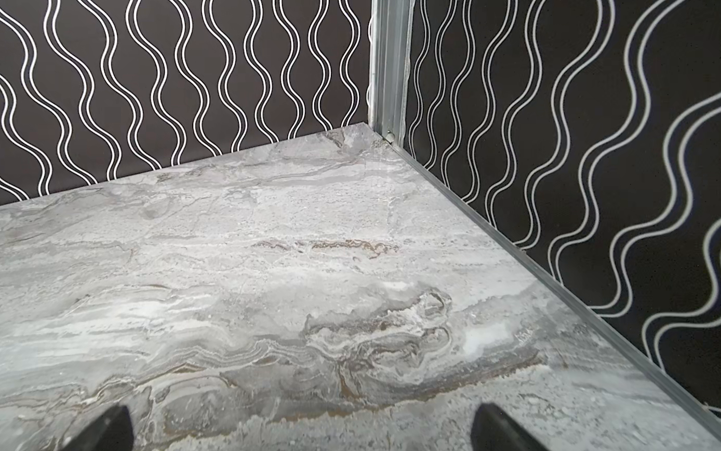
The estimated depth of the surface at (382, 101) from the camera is 51 cm.
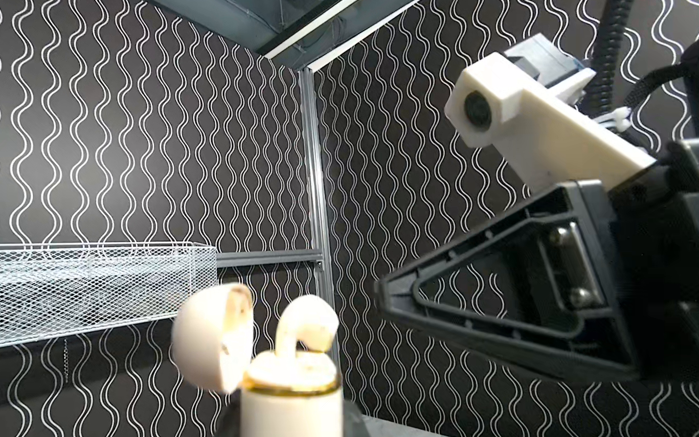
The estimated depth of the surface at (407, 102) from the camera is 89 cm.
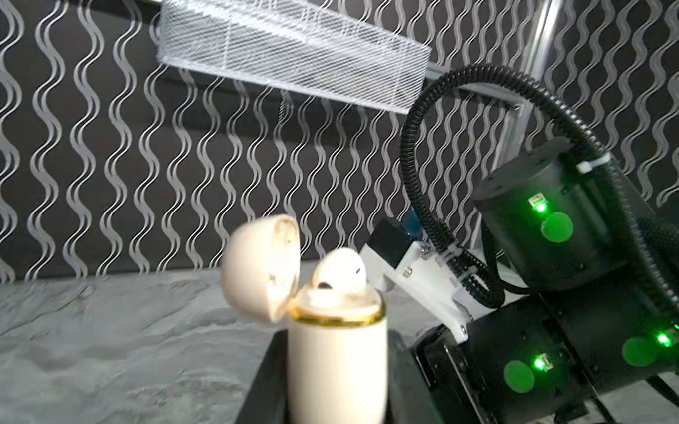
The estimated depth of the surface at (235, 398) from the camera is 39 cm.
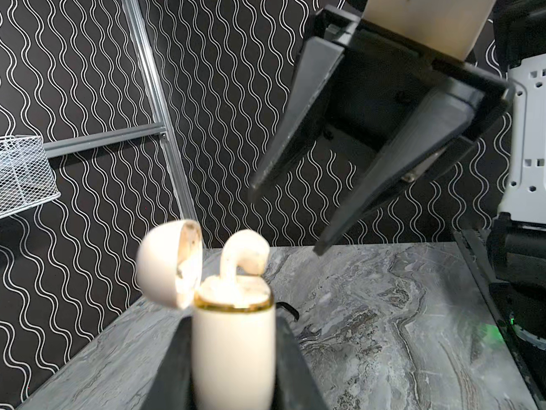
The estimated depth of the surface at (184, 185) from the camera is 93 cm.
